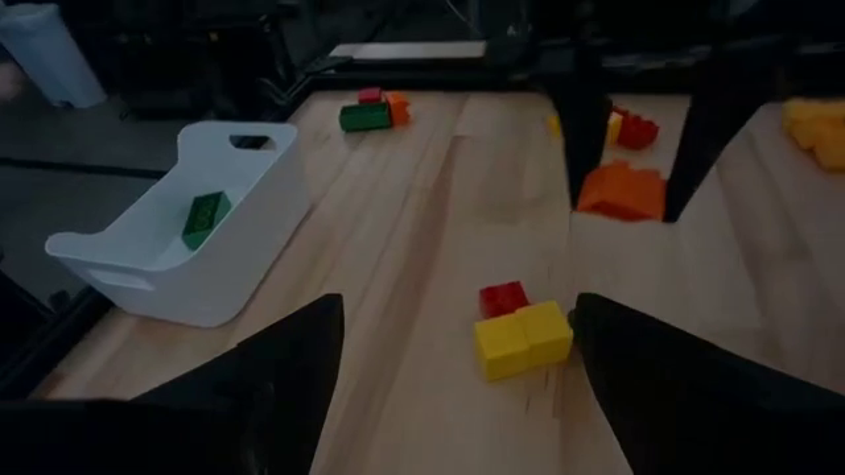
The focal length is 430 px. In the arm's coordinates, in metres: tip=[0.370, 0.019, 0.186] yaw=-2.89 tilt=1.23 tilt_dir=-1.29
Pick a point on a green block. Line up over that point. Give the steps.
Green block: at (205, 217)
Where the gripper would land: below the image
Error right in the image ≈ -0.240 m
Error up in the image ≈ 0.262 m
Image right, in the arm's axes = (cos(yaw), sin(yaw)) = (cos(-2.89), sin(-2.89)) = (-0.969, -0.249)
Image up, in the arm's axes = (-sin(yaw), cos(yaw)) = (0.249, -0.969)
Move = error right * image right + error up * image up = -0.240 * (-0.969, -0.249) + 0.262 * (0.249, -0.969) = (0.298, -0.194) m
Target = tip + move = (0.370, 0.019) + (0.298, -0.194) = (0.668, -0.175) m
Length of the move = sqrt(0.298^2 + (-0.194)^2) = 0.356 m
Lined up to begin with (within 0.02 m)? 0.356 >= 0.02, so no
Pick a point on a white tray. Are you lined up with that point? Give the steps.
White tray: at (244, 231)
Where the gripper would land: below the image
Error right in the image ≈ -0.169 m
Error up in the image ≈ 0.199 m
Image right, in the arm's axes = (cos(yaw), sin(yaw)) = (cos(-2.89), sin(-2.89)) = (-0.969, -0.249)
Image up, in the arm's axes = (-sin(yaw), cos(yaw)) = (0.249, -0.969)
Move = error right * image right + error up * image up = -0.169 * (-0.969, -0.249) + 0.199 * (0.249, -0.969) = (0.213, -0.151) m
Target = tip + move = (0.370, 0.019) + (0.213, -0.151) = (0.583, -0.132) m
Length of the move = sqrt(0.213^2 + (-0.151)^2) = 0.261 m
Lined up (within 0.02 m)? 0.261 >= 0.02, so no
